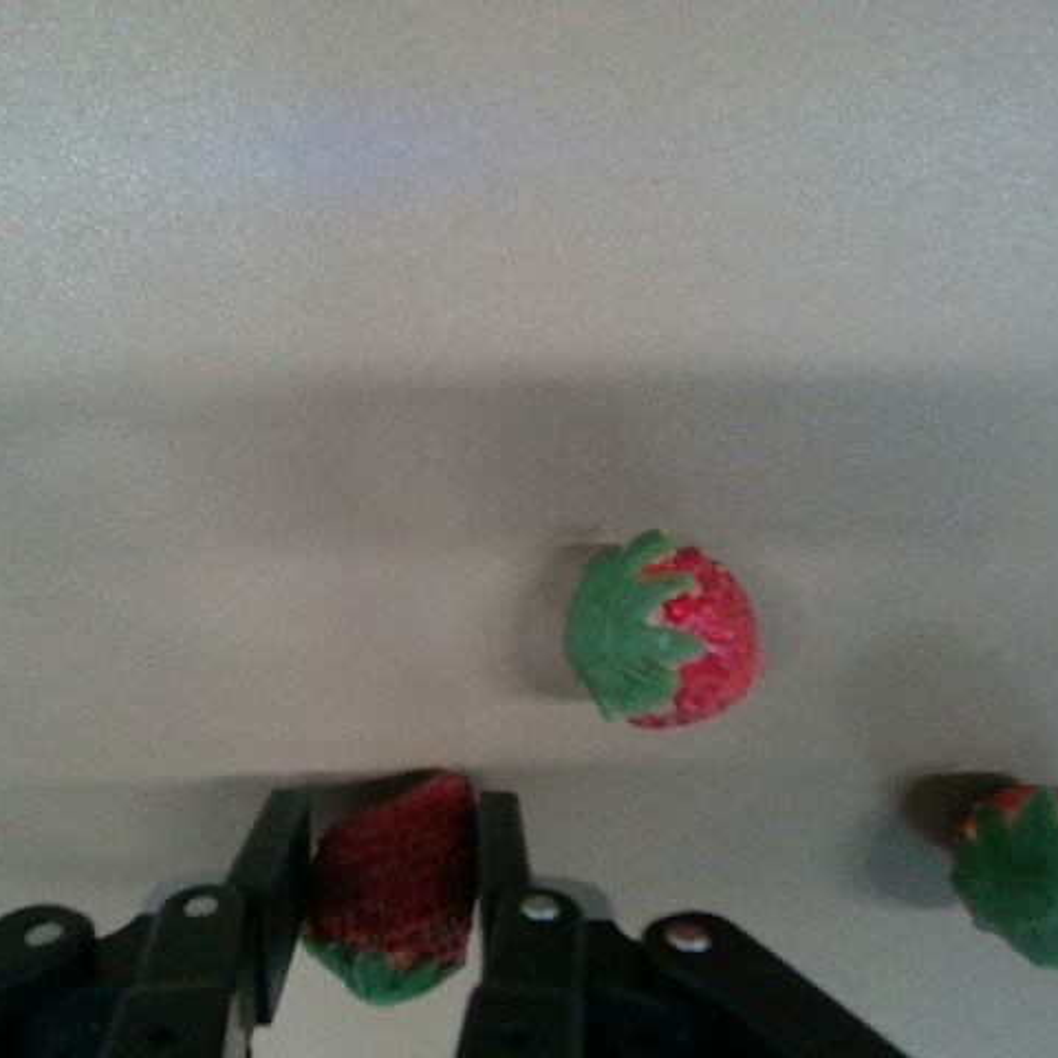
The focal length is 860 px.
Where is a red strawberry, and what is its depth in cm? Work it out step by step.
Pixel: (1048, 858)
Opposite edges: (1052, 787), (1052, 966)
Apparent span = 966 - 787 = 179 px
Actual span ~ 3.0 cm
Depth = focal length * actual span / apparent span = 860 * 3.0 / 179 = 14.4 cm
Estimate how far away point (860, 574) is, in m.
0.154
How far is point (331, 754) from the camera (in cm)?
16.1
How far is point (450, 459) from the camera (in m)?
0.147
